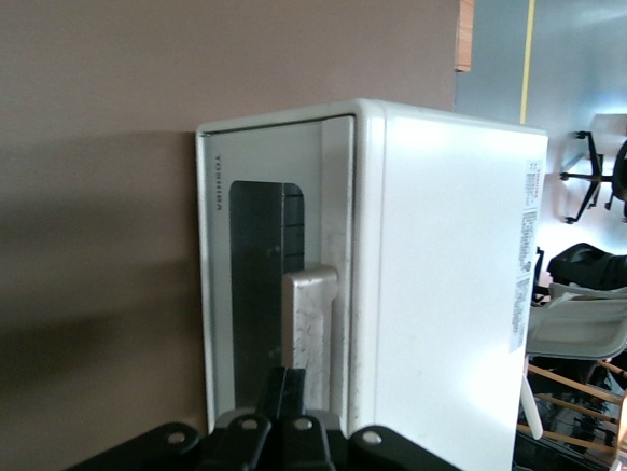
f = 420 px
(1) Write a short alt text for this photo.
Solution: A black gripper in front of a white kitchen appliance, seen sideways.
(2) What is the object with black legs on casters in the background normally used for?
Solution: Sitting on.
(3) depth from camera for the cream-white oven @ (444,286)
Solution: roughly 24.6 centimeters
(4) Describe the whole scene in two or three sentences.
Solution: A white Toshiba appliance with a dark window and a pale handle stands on a brown surface, and the view appears turned on its side. Black gripper parts reach in from the bottom edge. Chairs and a shiny grey floor with a yellow line can be seen in the background.
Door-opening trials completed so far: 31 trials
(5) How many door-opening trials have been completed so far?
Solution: So far, 31 trials have been completed.
